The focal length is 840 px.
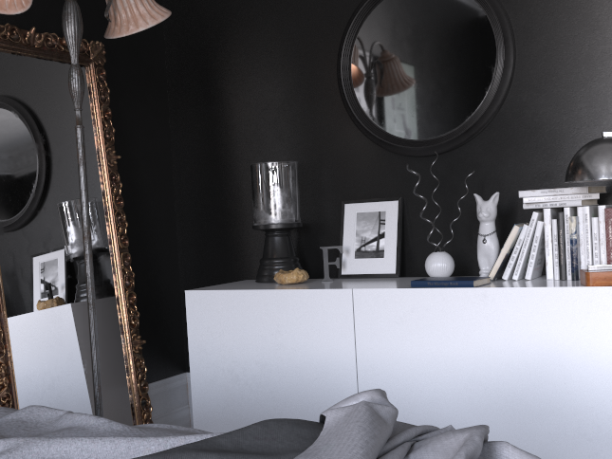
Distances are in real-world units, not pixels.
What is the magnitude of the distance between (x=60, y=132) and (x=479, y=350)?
2.25 meters

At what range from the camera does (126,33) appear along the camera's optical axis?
363 centimetres

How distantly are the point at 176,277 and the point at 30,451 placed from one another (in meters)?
3.10

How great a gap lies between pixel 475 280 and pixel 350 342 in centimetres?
64

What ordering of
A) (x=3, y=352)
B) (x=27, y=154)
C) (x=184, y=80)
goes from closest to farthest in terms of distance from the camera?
(x=3, y=352), (x=27, y=154), (x=184, y=80)

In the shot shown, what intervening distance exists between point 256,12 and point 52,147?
1.38 meters

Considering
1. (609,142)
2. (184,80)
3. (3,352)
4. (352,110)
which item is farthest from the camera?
(184,80)

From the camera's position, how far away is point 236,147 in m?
4.77

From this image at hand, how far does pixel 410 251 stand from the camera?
169 inches

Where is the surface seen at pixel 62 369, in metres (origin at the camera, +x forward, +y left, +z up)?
(3.92, 1.15, -0.66)

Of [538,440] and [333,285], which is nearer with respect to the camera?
[538,440]

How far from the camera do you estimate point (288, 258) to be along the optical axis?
437 centimetres

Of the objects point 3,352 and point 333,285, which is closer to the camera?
point 3,352

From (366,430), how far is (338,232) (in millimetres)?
2740

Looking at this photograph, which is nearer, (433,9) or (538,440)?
(538,440)

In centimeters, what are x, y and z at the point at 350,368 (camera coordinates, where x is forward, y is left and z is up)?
(374, -20, -62)

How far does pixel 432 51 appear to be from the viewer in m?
4.15

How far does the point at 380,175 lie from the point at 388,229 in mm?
289

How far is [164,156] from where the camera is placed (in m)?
4.93

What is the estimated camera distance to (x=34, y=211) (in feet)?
12.8

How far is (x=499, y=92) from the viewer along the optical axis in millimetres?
3984

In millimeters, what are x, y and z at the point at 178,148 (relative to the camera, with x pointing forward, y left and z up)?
(4964, 750, 478)

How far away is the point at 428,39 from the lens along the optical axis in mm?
4160
